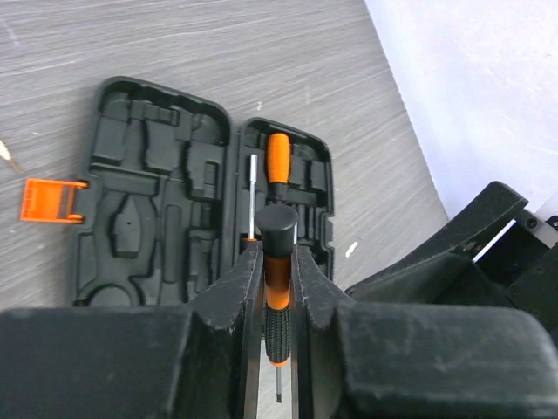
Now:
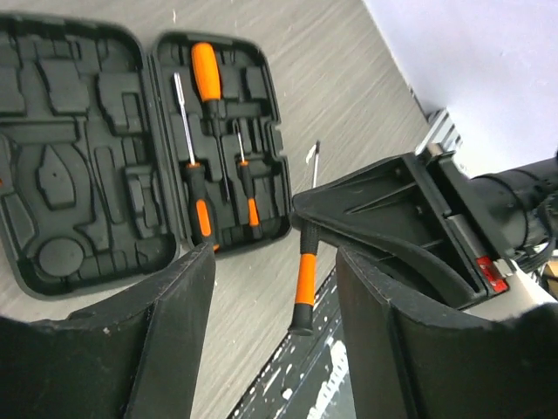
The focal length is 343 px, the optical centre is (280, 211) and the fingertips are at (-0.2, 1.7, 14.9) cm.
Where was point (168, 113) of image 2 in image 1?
[241, 187]
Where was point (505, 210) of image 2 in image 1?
out of view
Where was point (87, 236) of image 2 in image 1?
[139, 290]
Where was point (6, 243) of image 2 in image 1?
[69, 281]
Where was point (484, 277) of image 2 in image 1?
out of view
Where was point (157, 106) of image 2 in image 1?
[233, 179]
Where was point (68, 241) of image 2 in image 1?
[120, 291]
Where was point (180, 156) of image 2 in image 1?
[242, 229]
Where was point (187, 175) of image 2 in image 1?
[244, 247]
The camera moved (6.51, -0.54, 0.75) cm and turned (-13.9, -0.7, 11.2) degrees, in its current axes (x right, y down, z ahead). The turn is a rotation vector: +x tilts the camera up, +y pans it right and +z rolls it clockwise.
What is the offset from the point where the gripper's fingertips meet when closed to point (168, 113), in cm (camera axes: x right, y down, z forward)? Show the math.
Match in image 1: (241, 187)
Lens distortion: small
Corrected for the turn = (241, 187) rotated by (13.9, 0.7, -11.2) degrees = (231, 109)
Shift in x = 231 - 168 = 63 px
Pixels from centre = 231 - 280 = -49 px
Depth = (focal length × move right - pixels from centre × move ahead) / shift = (343 × 6.51 - (-49) × 0.75) / 63 = (2232.93 - (-36.75)) / 63 = 2269.68 / 63 = 36.0 cm
Right of the camera = (x - centre x) × depth / focal length = (168 - 280) × 36.0 / 343 = -11.8 cm
Down from the camera = (y - centre y) × depth / focal length = (113 - 211) × 36.0 / 343 = -10.3 cm
From the fingertips = (right, down, depth) - fingertips = (-11.8, -10.3, 36.0) - (-0.2, 1.7, 14.9) = (-11.6, -12.0, 21.1) cm
Is that point where the fingertips would close? no
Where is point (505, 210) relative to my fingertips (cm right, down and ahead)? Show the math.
Match in image 1: out of view, so can't triangulate
Depth ≈ 20.8 cm
Right of the camera ≈ 13.8 cm
Down from the camera ≈ 0.0 cm
From the fingertips = (right, down, depth) - fingertips = (13.8, 0.0, 20.8) - (-0.2, 1.7, 14.9) = (14.0, -1.7, 5.9) cm
Is that point where the fingertips would close? no
